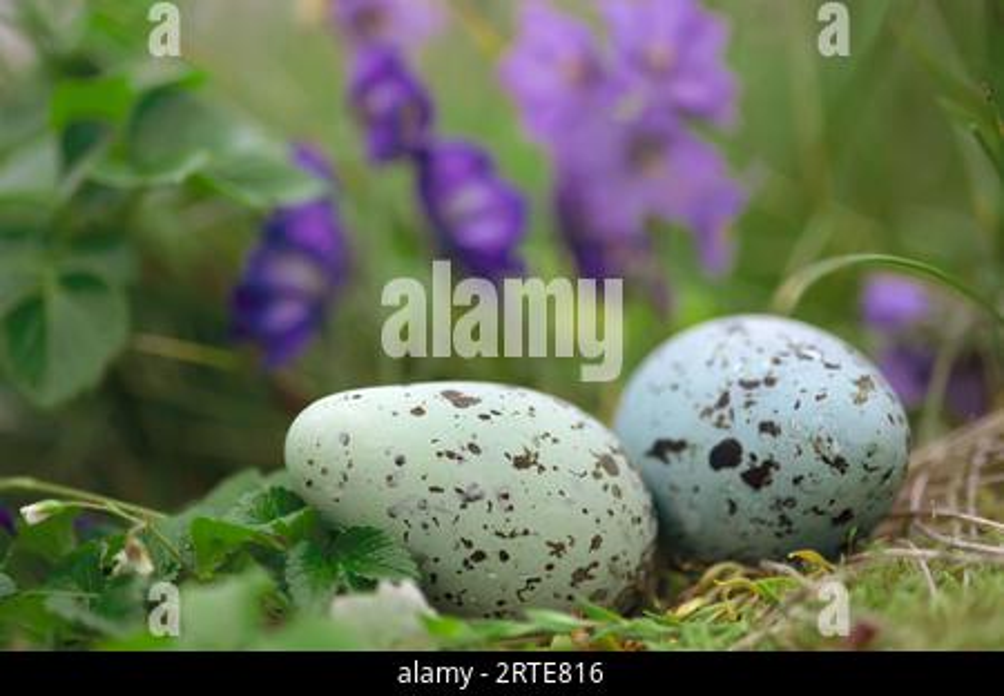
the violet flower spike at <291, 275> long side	5.8 centimetres.
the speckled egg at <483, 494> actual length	7.5 centimetres.
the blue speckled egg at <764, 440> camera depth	42.3 centimetres.
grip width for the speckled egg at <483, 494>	4.5 centimetres.
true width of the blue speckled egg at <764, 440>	5.2 centimetres.
